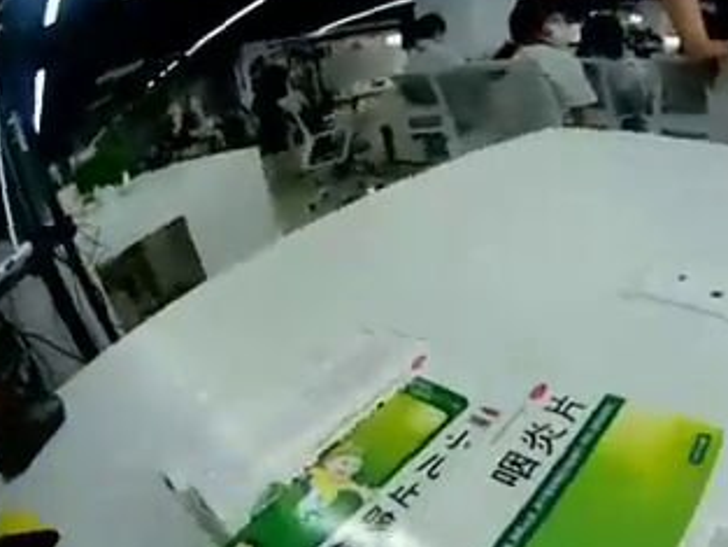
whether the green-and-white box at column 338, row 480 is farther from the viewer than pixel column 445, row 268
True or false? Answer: false
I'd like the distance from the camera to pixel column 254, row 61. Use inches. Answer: 180.7 in
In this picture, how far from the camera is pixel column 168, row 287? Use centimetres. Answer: 206.2 cm
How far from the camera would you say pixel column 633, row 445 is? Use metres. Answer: 0.128 m
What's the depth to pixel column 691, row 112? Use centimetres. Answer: 175.5 cm
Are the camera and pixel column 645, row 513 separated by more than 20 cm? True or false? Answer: false
